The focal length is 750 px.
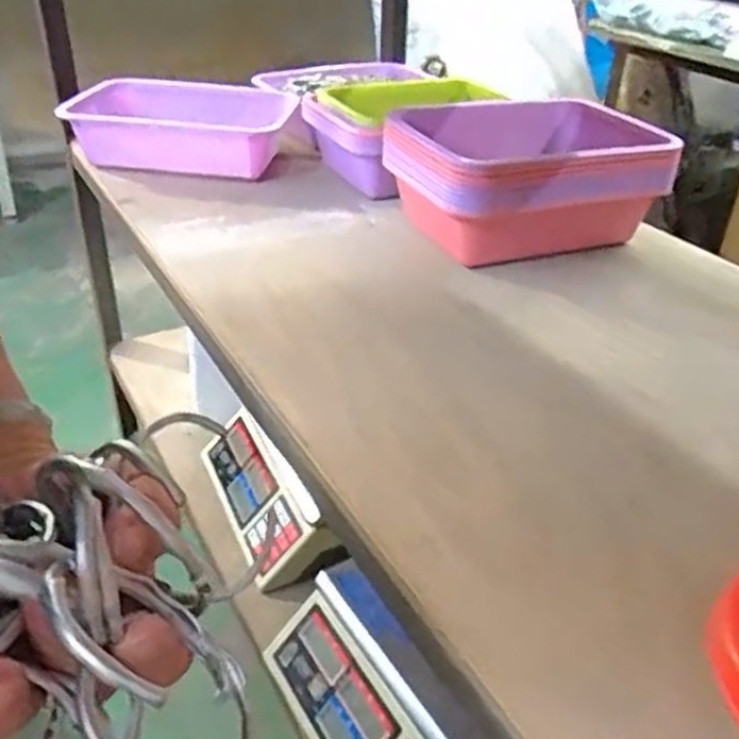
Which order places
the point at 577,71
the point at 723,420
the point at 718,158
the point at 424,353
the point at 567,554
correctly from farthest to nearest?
1. the point at 718,158
2. the point at 577,71
3. the point at 424,353
4. the point at 723,420
5. the point at 567,554

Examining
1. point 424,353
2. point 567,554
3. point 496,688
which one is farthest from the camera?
point 424,353

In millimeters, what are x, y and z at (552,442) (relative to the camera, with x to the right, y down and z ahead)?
(143, 57, 581)

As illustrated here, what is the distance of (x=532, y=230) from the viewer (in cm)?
80.2

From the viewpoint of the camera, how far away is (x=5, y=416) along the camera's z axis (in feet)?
0.960

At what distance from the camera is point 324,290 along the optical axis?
762 mm

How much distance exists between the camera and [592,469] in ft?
1.816

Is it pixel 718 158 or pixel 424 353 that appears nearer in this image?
pixel 424 353

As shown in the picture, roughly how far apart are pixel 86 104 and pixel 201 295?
483 millimetres

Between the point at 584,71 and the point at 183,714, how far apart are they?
152.6cm

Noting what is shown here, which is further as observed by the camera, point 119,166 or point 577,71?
point 577,71

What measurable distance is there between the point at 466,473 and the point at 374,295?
285mm

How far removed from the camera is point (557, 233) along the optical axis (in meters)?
0.816

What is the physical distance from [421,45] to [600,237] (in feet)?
5.387

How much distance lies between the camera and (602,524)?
0.502 meters

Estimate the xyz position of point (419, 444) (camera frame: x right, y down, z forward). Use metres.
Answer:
(0.038, 0.057, 0.563)

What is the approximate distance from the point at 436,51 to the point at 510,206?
1.684m

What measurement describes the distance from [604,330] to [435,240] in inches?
9.84

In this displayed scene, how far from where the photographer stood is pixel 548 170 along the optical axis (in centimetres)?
73.3

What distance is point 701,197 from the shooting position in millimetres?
1915

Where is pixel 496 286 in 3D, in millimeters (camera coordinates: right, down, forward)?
(134, -88, 783)

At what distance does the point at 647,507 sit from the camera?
0.516 metres
